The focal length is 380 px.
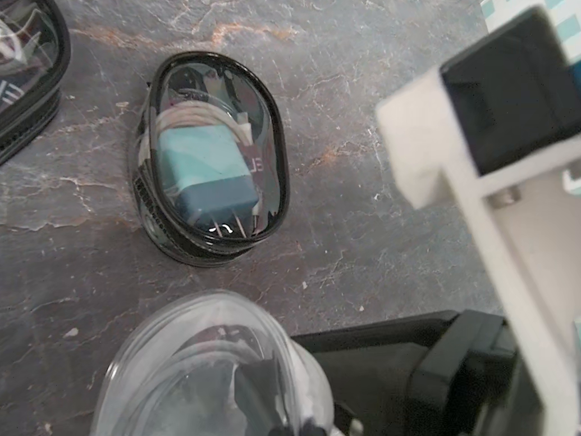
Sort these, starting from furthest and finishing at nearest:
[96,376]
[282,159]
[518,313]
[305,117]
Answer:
1. [305,117]
2. [282,159]
3. [96,376]
4. [518,313]

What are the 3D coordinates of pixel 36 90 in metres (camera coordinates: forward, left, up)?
(0.152, 0.101, 0.047)

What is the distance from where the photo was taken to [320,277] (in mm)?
257

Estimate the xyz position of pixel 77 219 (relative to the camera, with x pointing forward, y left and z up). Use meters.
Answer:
(0.177, 0.100, -0.001)

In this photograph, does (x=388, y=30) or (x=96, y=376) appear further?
(x=388, y=30)

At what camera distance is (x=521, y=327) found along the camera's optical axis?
0.084 m

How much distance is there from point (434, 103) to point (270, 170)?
123mm

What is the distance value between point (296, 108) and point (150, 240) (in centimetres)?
15.3

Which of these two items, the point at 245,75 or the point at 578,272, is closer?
the point at 578,272

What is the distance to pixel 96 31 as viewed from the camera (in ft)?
0.697

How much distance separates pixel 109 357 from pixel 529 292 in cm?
16.4

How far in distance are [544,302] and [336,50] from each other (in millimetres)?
304

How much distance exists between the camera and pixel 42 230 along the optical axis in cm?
16.7

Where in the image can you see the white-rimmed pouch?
[156, 377]

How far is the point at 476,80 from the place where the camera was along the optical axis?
95 mm

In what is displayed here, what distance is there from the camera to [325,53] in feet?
1.114

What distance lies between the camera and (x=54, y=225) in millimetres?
171

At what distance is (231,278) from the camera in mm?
216
